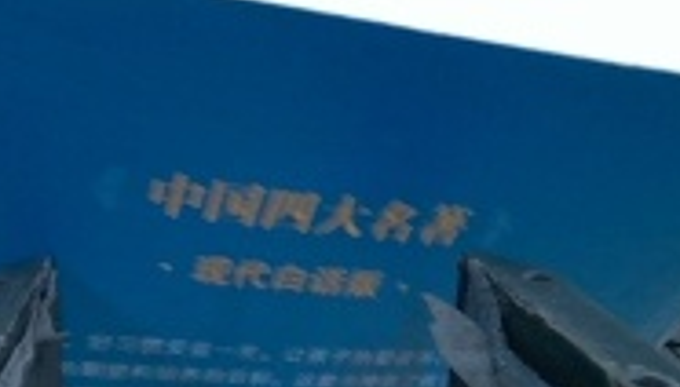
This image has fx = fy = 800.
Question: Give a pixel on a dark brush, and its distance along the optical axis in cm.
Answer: I don't see the dark brush anywhere in the frame.

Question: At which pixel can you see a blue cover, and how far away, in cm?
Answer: 148,93, 9.6 cm

